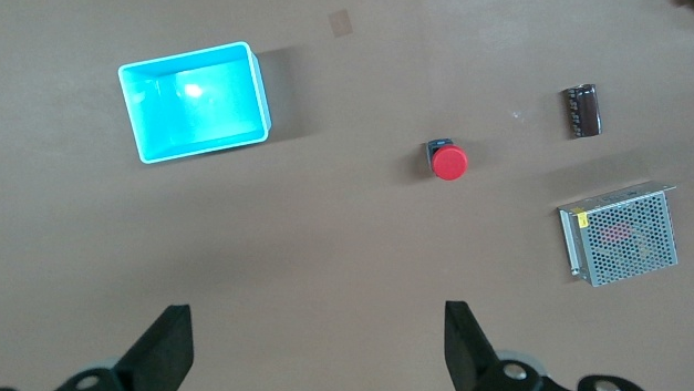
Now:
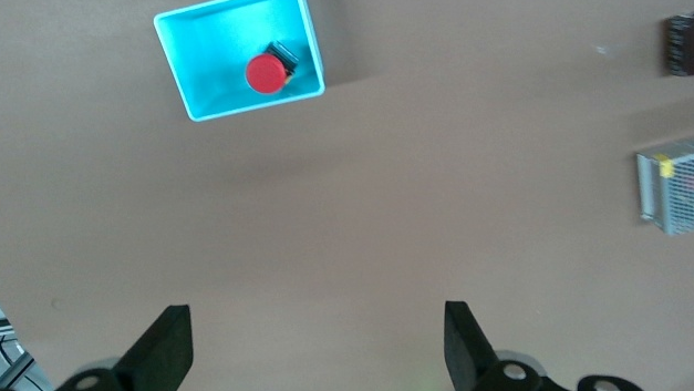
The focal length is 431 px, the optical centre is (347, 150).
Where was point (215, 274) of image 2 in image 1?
hidden
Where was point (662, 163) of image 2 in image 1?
[578, 215]
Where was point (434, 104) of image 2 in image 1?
[372, 160]
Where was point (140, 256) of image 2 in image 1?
[73, 316]
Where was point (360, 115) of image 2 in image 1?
[304, 169]
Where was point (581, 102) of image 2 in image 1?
[504, 160]
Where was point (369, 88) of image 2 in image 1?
[313, 143]
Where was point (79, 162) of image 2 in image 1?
[25, 211]
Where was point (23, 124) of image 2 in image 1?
out of view
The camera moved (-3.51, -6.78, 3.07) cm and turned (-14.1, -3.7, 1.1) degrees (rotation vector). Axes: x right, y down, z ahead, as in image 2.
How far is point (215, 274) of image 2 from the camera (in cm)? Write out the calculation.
Same point in image 1: hidden, so can't triangulate
Depth ~ 60.6 cm
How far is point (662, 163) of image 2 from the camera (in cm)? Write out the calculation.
Same point in image 1: (578, 215)
Lens distortion: small
With the camera's turn undone = (578, 215) rotated by (14.1, 3.7, -1.1) degrees = (614, 104)
Shift in y = 104 - 163 = -59 px
Pixels from centre = 104 - 150 = -46 px
Depth = (focal length * move down - pixels from centre * move ahead) / shift = (431 * (-6.78) - (-46) * 3.07) / (-59) = (-2922.18 - (-141.22)) / (-59) = -2780.96 / (-59) = 47.1 cm
